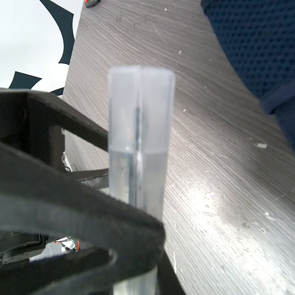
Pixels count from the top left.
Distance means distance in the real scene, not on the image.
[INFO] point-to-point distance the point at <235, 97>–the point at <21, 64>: 48.3 centimetres
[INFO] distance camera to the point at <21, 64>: 38.8 centimetres
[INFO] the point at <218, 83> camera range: 15.3 centimetres
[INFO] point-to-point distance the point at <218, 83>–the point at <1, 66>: 48.0 centimetres
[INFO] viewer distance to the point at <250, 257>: 13.6 centimetres
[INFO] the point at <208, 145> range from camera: 15.8 centimetres
